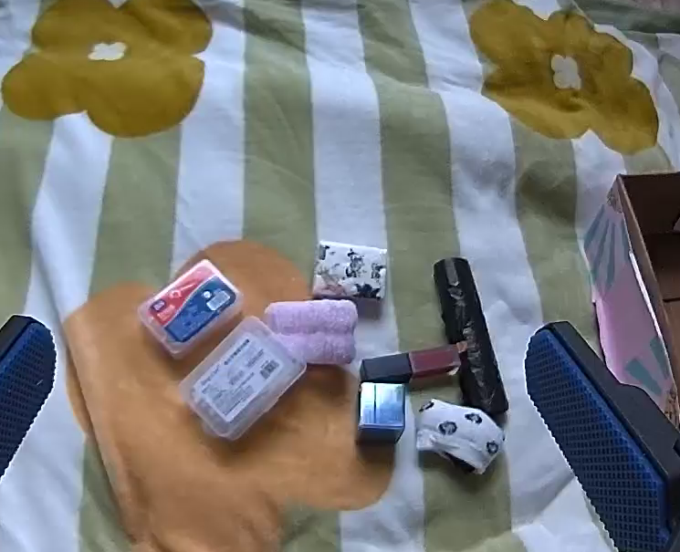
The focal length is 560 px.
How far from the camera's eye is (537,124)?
57.4 centimetres

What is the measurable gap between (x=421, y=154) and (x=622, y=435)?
498mm

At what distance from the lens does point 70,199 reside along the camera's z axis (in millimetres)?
487

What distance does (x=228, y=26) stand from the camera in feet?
2.065

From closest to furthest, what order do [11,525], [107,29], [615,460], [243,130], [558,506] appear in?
[615,460] < [11,525] < [558,506] < [243,130] < [107,29]

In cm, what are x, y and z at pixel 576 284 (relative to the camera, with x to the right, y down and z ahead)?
(23.8, 1.6, 53.5)

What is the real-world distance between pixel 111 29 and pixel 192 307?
0.396m

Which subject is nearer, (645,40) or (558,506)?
(558,506)

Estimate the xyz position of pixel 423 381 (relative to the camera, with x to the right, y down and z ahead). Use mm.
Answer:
(71, 92, 474)

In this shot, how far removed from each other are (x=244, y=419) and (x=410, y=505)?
0.146 m

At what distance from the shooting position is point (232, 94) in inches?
22.03

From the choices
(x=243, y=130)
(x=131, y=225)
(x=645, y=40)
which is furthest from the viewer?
(x=645, y=40)

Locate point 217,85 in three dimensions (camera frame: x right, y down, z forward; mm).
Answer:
(-130, -201, 563)

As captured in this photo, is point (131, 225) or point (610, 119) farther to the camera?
point (610, 119)

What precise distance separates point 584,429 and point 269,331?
35.1cm

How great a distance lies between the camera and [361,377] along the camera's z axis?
0.467m

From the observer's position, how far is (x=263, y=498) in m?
0.403

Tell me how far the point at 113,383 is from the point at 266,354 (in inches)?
5.05

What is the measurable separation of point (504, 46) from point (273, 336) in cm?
46.2

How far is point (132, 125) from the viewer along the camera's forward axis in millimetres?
532

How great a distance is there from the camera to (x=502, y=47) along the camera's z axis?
2.110 feet

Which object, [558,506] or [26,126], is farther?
[26,126]

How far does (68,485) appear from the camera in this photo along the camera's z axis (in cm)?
37.7
